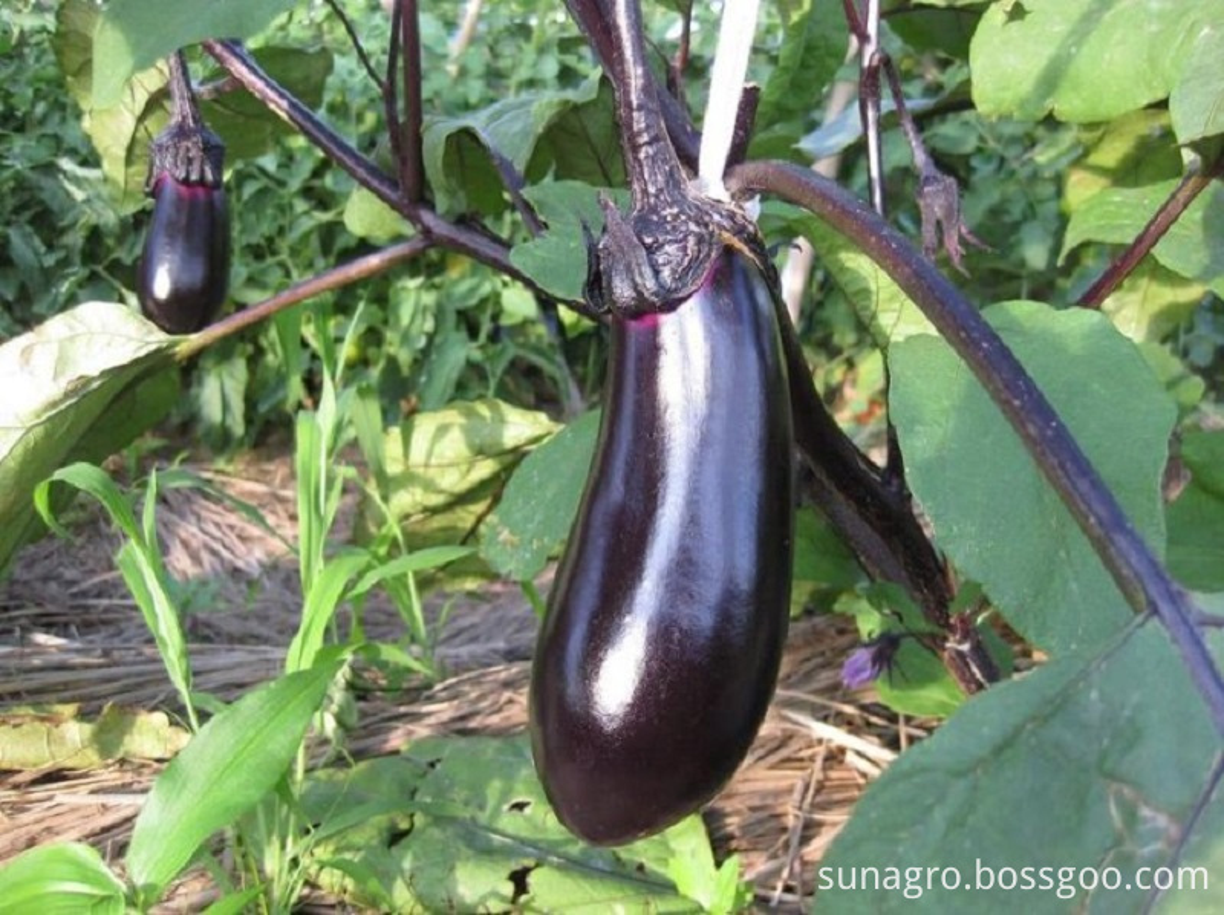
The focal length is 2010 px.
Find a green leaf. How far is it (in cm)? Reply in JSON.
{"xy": [1009, 479], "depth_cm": 53.7}
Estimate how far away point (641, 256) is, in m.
0.533
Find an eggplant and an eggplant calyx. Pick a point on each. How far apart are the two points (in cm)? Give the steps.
Eggplant: pixel (672, 568), depth ≈ 51.6 cm
Eggplant calyx: pixel (663, 253), depth ≈ 53.6 cm
Difference in the image plane ≈ 8.3 cm
Depth difference = 53.6 - 51.6 = 2.0 cm
Straight-line distance = √(difference in the image plane² + depth difference²) = √(8.3² + 2.0²) = 8.5 cm
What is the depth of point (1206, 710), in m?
0.456
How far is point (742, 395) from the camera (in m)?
0.530
